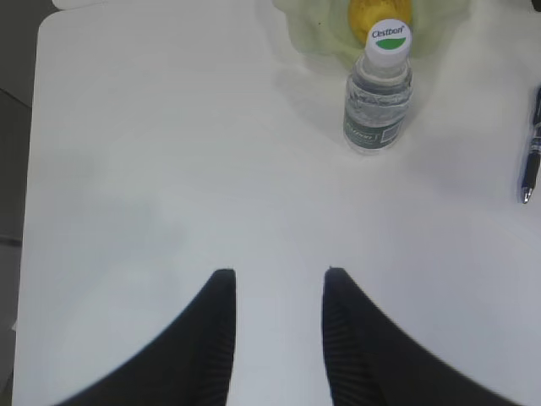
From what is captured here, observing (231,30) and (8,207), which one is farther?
(8,207)

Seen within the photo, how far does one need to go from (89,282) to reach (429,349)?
14.47 inches

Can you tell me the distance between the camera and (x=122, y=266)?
0.472m

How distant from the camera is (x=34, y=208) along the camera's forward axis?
20.15 inches

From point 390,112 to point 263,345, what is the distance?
260mm

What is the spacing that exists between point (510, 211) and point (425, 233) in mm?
85

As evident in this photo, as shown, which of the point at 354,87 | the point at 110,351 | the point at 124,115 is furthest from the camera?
the point at 124,115

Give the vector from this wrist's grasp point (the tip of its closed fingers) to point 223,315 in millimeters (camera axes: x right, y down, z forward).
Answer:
(-13, -3, -26)

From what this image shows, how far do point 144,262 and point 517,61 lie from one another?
18.72 inches

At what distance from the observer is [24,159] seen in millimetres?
1176

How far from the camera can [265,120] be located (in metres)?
0.497

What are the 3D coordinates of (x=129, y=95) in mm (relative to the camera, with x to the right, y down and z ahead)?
(-181, -122, 538)

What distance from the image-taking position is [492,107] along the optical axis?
459 mm

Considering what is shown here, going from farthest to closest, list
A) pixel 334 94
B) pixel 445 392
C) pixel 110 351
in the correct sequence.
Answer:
pixel 334 94, pixel 110 351, pixel 445 392

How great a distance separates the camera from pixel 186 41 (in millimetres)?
550

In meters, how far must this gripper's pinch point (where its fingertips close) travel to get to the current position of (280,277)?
0.326

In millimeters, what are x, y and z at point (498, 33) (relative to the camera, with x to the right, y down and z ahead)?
(263, -181, 484)

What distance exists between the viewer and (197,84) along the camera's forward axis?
527 millimetres

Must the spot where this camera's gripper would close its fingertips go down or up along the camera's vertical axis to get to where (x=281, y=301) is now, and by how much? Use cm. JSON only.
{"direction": "down", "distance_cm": 8.4}

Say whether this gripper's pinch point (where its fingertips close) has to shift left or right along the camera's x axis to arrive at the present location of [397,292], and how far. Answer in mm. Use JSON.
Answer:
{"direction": "right", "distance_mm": 125}

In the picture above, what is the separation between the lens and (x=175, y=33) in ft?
1.823

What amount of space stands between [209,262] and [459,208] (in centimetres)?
27.1

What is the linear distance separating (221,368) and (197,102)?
17.97 inches

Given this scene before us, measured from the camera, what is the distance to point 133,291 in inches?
18.19

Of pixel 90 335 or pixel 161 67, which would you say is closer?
pixel 90 335

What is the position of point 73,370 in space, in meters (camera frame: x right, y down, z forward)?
(-0.211, 0.192, 0.448)
